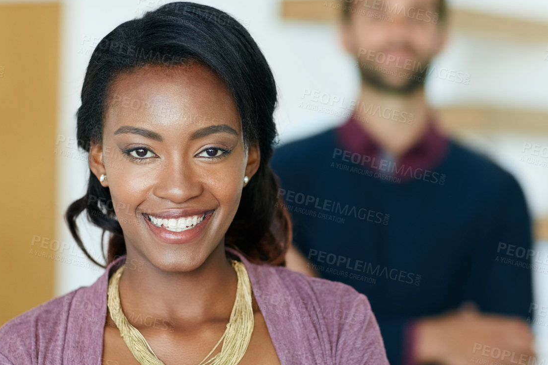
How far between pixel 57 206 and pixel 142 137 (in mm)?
2751

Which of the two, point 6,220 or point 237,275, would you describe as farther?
point 6,220

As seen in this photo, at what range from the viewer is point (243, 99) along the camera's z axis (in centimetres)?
134

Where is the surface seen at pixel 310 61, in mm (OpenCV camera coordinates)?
(142, -462, 3109)

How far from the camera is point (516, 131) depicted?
266 centimetres

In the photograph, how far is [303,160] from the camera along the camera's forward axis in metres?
2.40

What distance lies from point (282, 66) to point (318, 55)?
147 millimetres

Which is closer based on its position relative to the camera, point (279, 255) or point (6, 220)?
point (279, 255)

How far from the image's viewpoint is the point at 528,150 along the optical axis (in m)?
2.71

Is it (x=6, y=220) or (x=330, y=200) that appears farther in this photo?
(x=6, y=220)

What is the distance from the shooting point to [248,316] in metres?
1.45

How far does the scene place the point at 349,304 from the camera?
147 cm

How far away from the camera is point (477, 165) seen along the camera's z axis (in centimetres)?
235

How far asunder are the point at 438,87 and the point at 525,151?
0.38m

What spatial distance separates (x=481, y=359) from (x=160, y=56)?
1512mm

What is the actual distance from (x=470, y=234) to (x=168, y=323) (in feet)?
3.69

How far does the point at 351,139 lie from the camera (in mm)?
2405

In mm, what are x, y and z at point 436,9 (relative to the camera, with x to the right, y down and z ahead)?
(473, -506, 2343)

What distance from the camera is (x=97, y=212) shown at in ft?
5.09

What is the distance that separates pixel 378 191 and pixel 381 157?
0.11 meters

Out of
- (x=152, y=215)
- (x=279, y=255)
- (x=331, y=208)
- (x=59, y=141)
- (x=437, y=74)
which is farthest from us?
(x=59, y=141)

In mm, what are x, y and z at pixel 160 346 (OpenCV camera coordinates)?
(-197, 286, 1407)

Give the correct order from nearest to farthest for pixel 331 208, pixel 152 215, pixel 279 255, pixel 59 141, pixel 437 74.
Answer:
pixel 152 215, pixel 279 255, pixel 331 208, pixel 437 74, pixel 59 141
